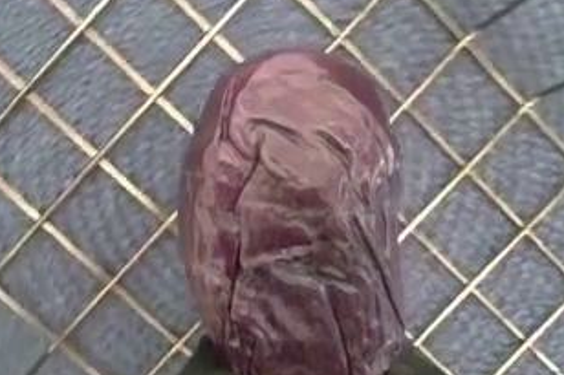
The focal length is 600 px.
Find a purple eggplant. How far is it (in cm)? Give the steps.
Position in the image: (297, 240)
Endpoints: (204, 323), (402, 315)
Apparent size = sqrt((402 - 204)^2 + (323 - 315)^2) = 198 px
Actual size: about 2.9 cm
Distance from the camera = focal length * actual size / apparent size = 600 * 2.9 / 198 = 8.8 cm
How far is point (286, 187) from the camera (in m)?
0.084
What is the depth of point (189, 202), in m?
0.095
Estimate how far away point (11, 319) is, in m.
0.186
